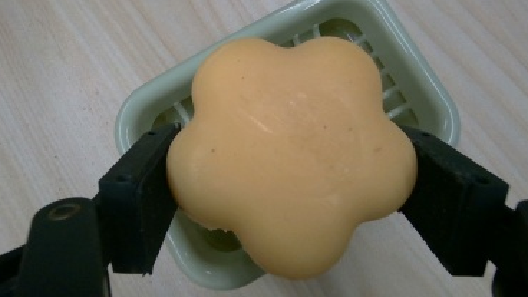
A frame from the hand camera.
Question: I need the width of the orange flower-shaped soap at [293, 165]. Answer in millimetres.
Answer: 56 millimetres

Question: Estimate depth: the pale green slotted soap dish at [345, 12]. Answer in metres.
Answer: 0.130 metres

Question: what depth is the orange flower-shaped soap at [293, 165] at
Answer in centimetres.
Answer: 6.9 centimetres

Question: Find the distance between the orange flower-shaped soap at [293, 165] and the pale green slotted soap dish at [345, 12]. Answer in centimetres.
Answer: 8.8 centimetres

